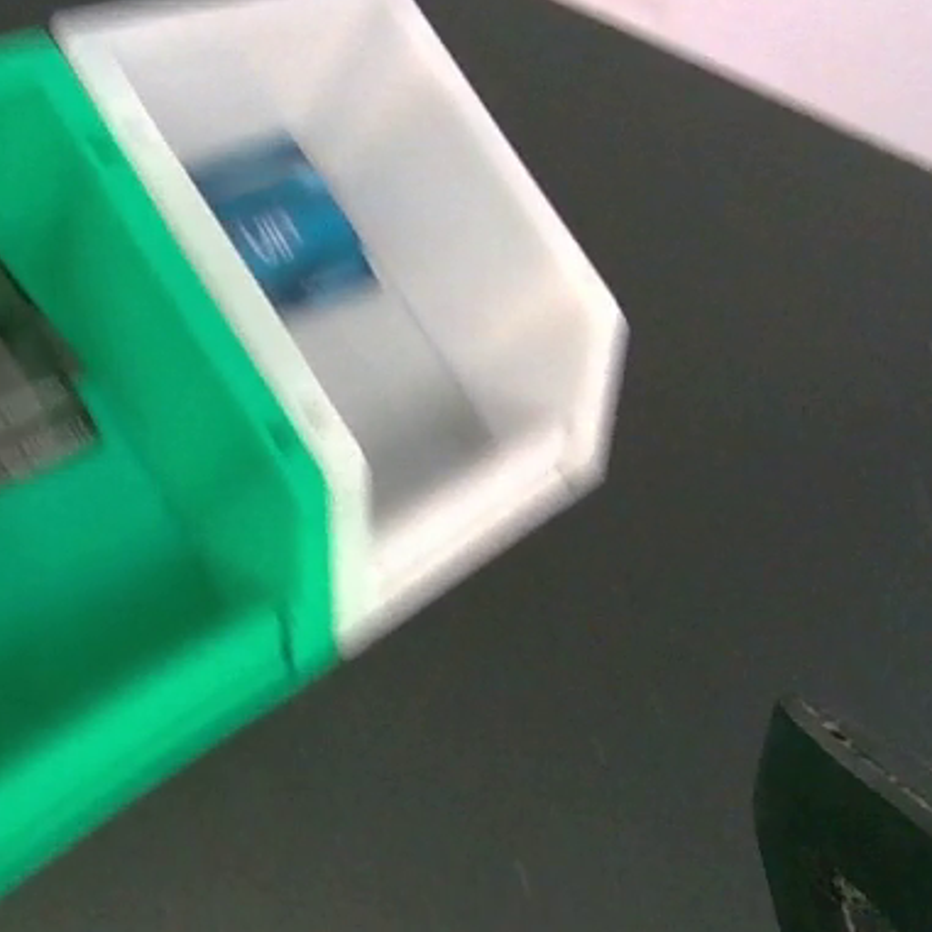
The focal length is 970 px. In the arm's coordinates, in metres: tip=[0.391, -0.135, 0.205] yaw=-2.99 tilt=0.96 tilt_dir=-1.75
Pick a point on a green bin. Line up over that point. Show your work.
Green bin: at (111, 610)
Going straight down, the gripper lands at: (82, 817)
Gap right in the picture ≈ 0.007 m
Gap up in the picture ≈ 0.059 m
Picture right, in the arm's axes = (cos(yaw), sin(yaw)) = (cos(-2.99), sin(-2.99)) = (-0.989, -0.151)
Picture up, in the arm's axes = (-sin(yaw), cos(yaw)) = (0.151, -0.989)
Move = gap right * picture right + gap up * picture up = 0.007 * (-0.989, -0.151) + 0.059 * (0.151, -0.989) = (0.002, -0.059) m
Goal = tip + move = (0.391, -0.135) + (0.002, -0.059) = (0.393, -0.194) m
Length of the move = sqrt(0.002^2 + (-0.059)^2) = 0.059 m
Lined up before moving (within 0.02 m)? 0.059 >= 0.02, so no
